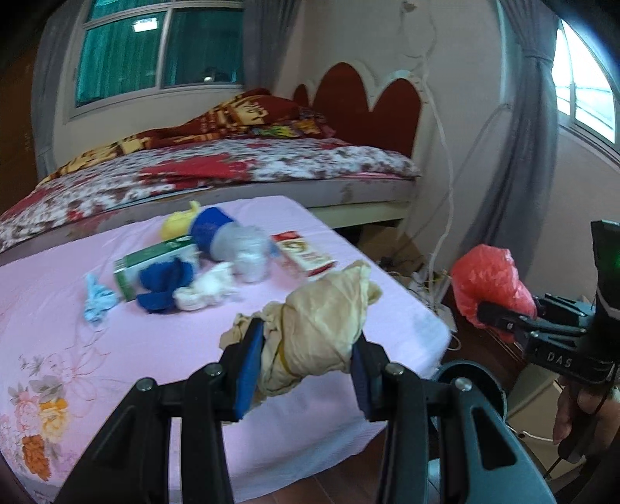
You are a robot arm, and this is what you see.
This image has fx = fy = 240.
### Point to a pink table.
[116, 349]

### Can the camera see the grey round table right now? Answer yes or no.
no

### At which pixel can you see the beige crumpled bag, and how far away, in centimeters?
[324, 322], 10.8 cm

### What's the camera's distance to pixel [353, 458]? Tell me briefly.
Estimated at 45.5 cm.

